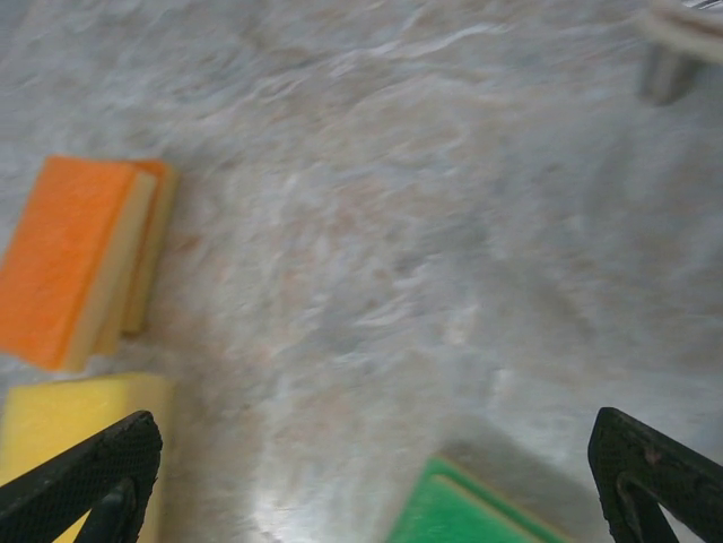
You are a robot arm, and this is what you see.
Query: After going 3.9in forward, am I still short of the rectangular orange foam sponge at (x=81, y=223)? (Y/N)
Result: Y
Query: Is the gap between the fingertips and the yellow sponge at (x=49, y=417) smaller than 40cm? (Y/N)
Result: Y
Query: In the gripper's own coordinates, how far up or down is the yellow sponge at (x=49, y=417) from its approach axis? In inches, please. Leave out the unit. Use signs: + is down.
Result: 3.2
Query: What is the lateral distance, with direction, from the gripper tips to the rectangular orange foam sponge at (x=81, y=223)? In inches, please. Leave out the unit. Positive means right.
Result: -6.3
